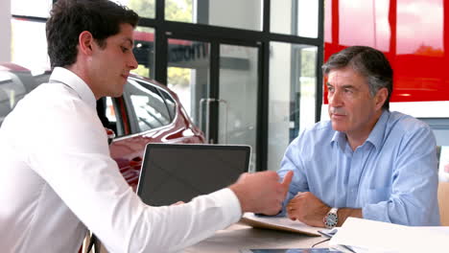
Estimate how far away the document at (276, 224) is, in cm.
177.2
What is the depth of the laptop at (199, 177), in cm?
195.9
